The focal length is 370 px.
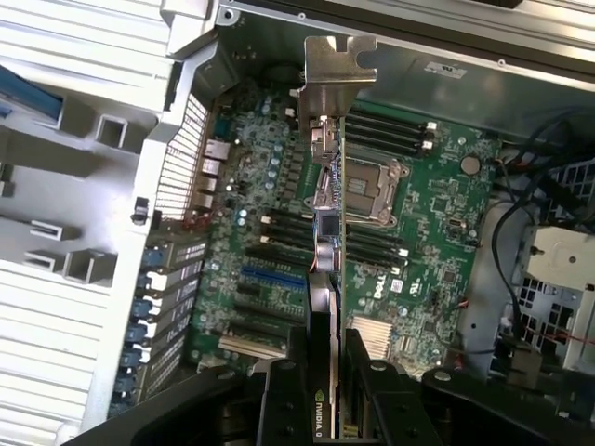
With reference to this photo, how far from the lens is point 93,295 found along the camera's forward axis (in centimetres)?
42.7

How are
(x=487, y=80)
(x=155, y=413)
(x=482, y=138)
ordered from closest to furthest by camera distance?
(x=155, y=413)
(x=487, y=80)
(x=482, y=138)

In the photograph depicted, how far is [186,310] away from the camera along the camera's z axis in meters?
0.380

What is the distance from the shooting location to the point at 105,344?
0.255 metres

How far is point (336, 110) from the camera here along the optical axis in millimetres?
145

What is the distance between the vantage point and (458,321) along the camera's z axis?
409 mm

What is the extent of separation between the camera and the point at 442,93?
1.081 feet

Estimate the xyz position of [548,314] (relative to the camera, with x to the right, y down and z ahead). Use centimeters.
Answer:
(23.9, 8.4, 34.7)

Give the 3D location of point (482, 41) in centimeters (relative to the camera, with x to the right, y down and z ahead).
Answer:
(12.3, -12.4, 24.3)

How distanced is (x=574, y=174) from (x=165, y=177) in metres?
0.386

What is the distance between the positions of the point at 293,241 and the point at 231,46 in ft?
0.642

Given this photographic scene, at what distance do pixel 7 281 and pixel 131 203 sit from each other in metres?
0.300

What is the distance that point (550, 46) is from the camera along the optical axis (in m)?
0.399

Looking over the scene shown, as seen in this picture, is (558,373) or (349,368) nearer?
(349,368)

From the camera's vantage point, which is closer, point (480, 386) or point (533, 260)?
point (480, 386)

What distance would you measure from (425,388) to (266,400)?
4.6cm

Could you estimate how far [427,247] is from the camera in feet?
1.299

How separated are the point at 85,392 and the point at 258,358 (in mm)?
218

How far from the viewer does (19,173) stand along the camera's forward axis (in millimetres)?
417

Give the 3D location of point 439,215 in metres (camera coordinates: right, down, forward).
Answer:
(0.152, -0.013, 0.395)

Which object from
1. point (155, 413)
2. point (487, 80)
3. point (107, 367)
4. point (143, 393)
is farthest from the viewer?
point (143, 393)

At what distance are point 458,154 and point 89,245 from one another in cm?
42.6

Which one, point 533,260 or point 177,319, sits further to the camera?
point 177,319
